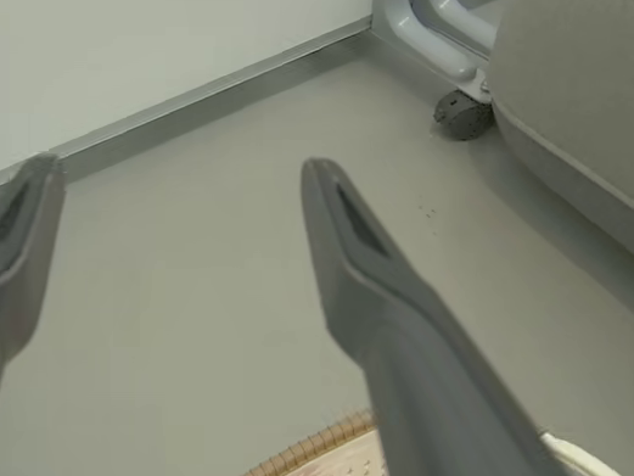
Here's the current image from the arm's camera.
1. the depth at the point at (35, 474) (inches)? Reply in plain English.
18.9 inches, roughly.
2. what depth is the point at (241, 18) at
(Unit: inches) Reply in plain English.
Roughly 25.3 inches from the viewpoint.
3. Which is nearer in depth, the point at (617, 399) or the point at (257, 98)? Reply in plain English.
Closer: the point at (617, 399)
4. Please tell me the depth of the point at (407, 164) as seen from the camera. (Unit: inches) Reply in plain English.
Around 27.8 inches.
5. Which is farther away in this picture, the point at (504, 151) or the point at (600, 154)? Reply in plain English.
I think the point at (504, 151).
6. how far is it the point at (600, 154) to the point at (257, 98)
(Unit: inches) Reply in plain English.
Best guess: 15.5 inches.
